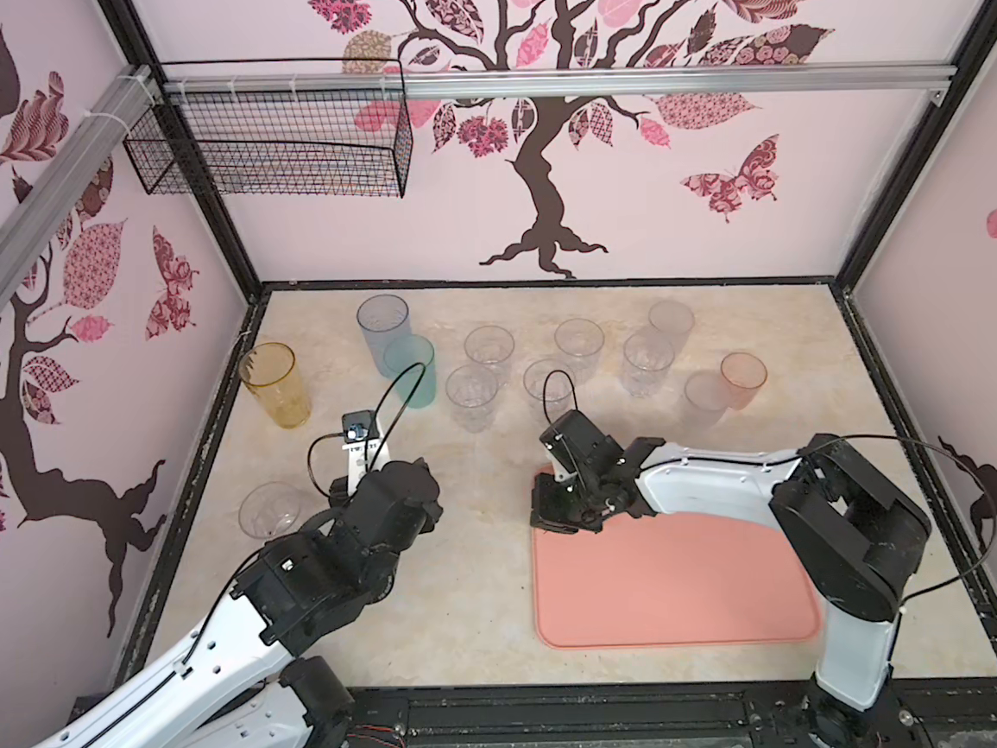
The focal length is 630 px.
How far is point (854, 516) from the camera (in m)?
0.53
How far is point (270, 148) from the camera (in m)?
1.23
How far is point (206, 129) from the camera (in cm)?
95.5
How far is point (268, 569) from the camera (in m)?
0.51
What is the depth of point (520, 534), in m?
0.91
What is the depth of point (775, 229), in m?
1.19
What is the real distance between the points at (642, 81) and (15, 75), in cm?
79.5
